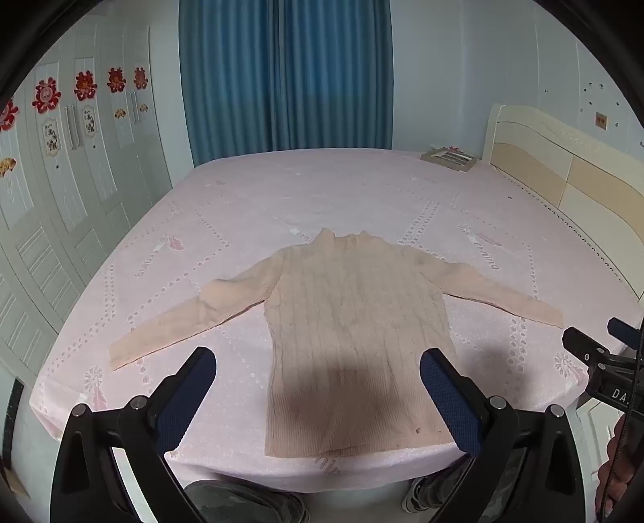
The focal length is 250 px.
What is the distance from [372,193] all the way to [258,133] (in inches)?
65.37

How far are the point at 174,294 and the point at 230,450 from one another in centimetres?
40.0

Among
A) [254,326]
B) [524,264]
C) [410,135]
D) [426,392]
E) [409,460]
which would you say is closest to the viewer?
[409,460]

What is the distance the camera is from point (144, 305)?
50.0cm

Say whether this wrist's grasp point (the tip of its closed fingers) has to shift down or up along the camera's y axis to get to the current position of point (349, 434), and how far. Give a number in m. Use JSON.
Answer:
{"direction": "down", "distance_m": 0.183}

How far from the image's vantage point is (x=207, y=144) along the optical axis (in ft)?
6.56

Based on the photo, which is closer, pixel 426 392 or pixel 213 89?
pixel 426 392

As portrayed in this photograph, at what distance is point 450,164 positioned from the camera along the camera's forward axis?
1304 mm

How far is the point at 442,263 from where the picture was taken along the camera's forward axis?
58.7 centimetres

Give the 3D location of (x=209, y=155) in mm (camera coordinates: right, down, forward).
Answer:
(-1084, -1239, 2084)

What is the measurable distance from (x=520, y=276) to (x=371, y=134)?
77.61 inches

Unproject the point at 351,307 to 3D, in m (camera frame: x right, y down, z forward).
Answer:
(0.065, 0.057, 0.476)

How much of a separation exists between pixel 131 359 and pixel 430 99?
8.702ft

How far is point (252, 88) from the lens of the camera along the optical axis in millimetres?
1687

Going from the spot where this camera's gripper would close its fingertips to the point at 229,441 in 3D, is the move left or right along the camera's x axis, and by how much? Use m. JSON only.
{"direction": "left", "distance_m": 0.130}

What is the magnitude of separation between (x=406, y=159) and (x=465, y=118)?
3.677ft

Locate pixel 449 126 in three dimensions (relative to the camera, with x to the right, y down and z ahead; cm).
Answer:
(126.7, -147.6, 180.5)

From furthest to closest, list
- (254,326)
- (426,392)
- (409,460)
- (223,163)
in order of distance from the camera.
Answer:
(223,163)
(254,326)
(426,392)
(409,460)

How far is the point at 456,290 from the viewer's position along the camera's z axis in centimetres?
51.1

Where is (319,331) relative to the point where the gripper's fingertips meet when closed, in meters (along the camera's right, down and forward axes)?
(0.003, 0.060, 0.306)

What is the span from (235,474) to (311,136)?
2.38 m

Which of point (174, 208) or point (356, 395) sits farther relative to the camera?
point (174, 208)

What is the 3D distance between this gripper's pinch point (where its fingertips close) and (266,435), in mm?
264

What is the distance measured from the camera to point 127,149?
4.686 feet

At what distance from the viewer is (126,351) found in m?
0.39

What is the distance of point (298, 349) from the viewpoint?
40.9 cm

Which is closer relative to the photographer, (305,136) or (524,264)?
(524,264)
